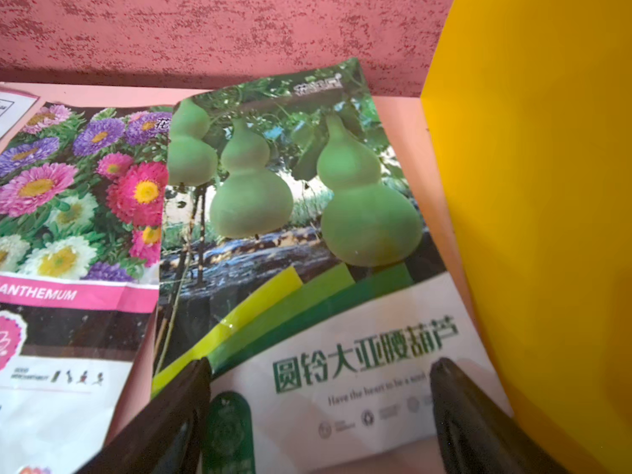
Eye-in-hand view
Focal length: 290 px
Prompt: Given the gripper's current pointing direction, how far ahead of the fingertips is the chrysanthemum bag at x=47, y=212? No need to be exact.
Response: ~2 inches

Prompt: How much distance separates the camera from the green gourd seed bag at x=311, y=212? No need to be exact.
Response: ~5 inches

Prompt: Which way should you move, and how far in each direction, so you point directly at the chrysanthemum bag at x=47, y=212? No need to be exact.
Response: 5 inches to the left, then 1 inch up

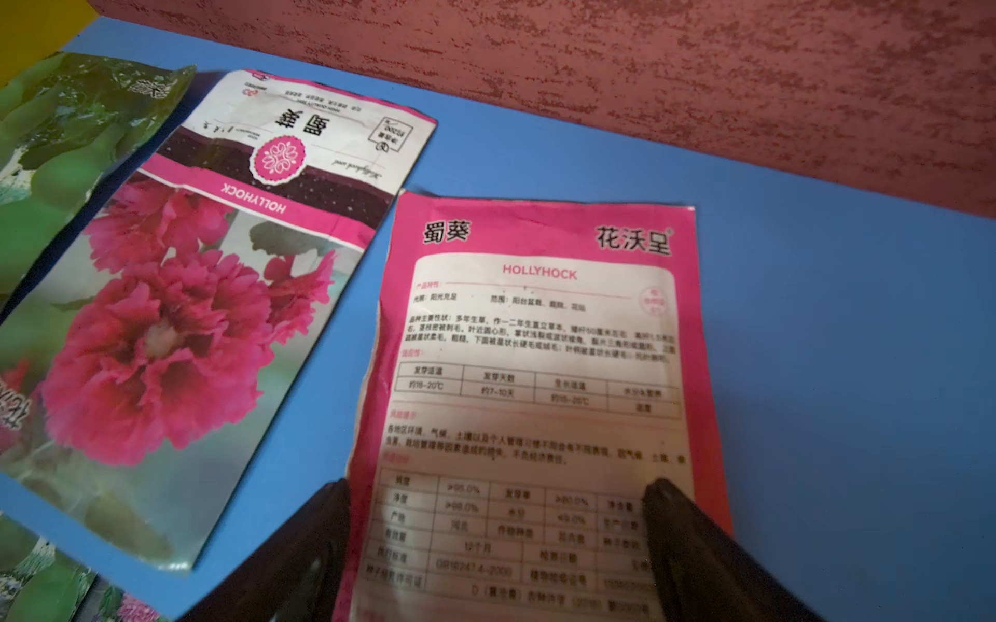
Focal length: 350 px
Prompt: How much distance separates the camera from the seed bag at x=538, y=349? No need to be exact.
Response: ~4 inches

Prompt: Which way should you move, and how far in each direction, so you point directly at the seed bag? No need to be exact.
Response: 1 inch to the right, then 1 inch up

